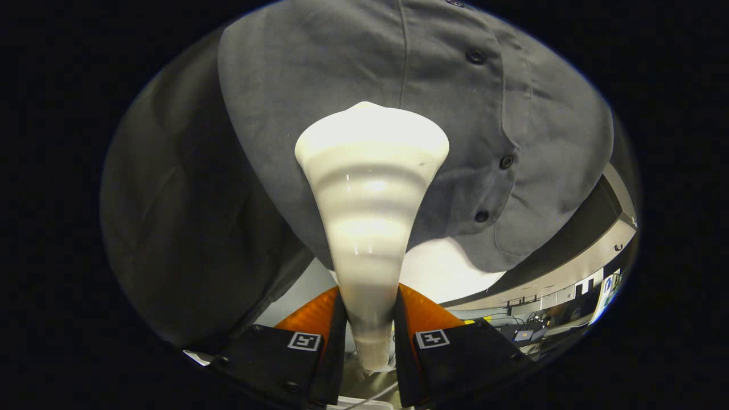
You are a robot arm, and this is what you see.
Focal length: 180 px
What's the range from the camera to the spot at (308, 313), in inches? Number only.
3.6
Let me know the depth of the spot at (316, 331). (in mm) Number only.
73
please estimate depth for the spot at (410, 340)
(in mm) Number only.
65
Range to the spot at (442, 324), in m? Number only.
0.075
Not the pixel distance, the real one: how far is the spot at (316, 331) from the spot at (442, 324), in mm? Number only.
69
